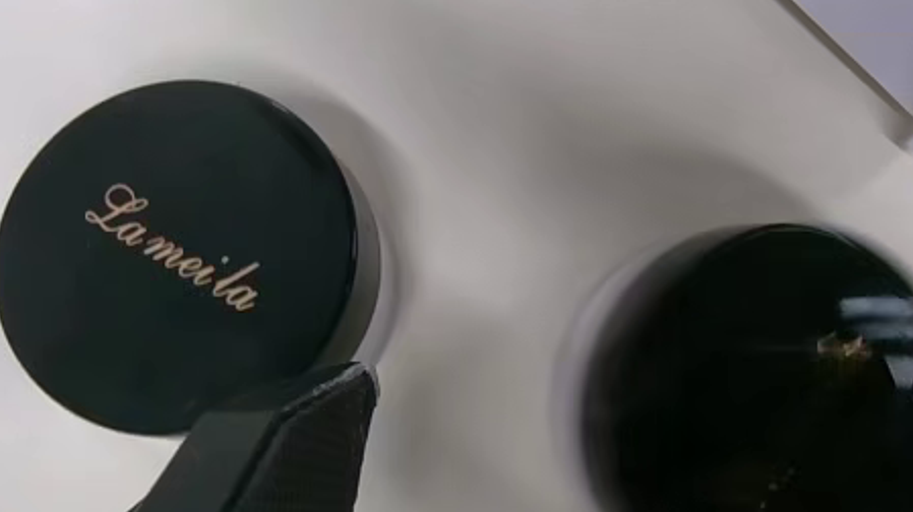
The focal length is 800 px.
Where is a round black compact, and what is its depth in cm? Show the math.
Position in the image: (188, 246)
Opposite edges: (6, 335), (341, 167)
Size in the image = √((341 - 6)² + (335 - 167)²) = 375 px
Real size ≈ 5.1 cm
Depth = focal length · real size / size in the image = 800 · 5.1 / 375 = 10.9 cm
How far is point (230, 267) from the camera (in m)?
0.111
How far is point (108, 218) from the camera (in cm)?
11.1
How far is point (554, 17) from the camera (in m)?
0.145
